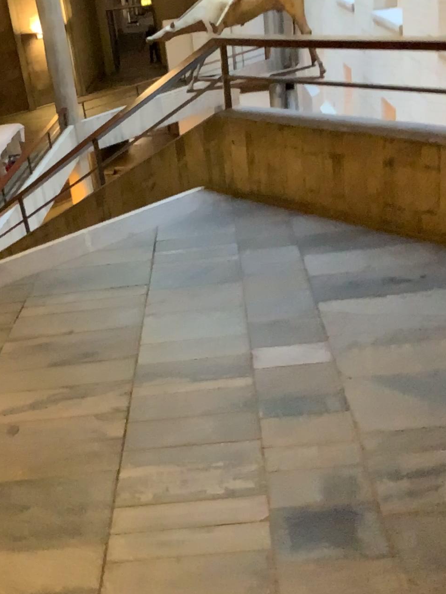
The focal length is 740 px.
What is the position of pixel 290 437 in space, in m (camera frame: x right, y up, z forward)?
(0.21, -0.44, 2.43)

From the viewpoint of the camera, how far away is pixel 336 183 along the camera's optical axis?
4032 millimetres

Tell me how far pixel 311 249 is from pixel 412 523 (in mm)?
1867

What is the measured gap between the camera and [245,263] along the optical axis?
3651 mm

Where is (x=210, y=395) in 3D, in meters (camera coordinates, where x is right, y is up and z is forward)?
(-0.04, -0.35, 2.69)

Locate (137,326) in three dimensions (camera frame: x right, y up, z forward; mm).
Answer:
(-365, -125, 3202)

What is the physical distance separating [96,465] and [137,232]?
6.60ft

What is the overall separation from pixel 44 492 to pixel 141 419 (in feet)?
1.42

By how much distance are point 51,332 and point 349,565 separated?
1.74m

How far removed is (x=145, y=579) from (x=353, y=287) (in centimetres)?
170

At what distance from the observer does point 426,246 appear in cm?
362

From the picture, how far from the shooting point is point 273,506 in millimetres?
2159

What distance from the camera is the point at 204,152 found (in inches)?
188

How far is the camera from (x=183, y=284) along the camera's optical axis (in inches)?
139

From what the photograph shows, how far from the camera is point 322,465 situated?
90.4 inches

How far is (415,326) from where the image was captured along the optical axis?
2.95m

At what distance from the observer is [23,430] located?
261cm
